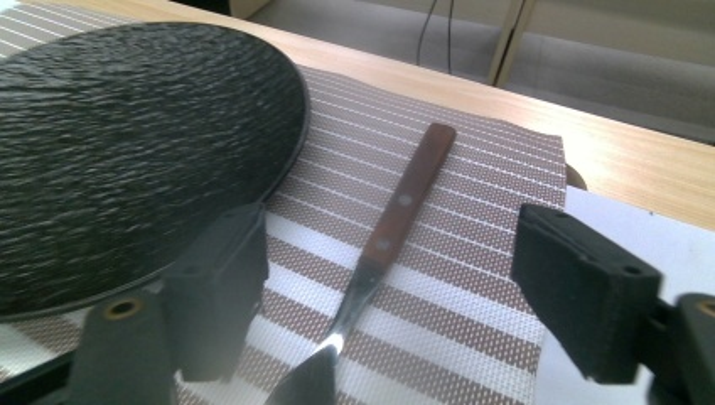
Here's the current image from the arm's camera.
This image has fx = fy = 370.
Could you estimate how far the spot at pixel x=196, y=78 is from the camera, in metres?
0.227m.
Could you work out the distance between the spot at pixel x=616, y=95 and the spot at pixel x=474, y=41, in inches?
21.6in.
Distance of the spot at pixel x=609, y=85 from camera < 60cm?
No.
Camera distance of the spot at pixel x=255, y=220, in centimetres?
8.9cm.
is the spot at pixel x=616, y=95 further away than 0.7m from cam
Yes.
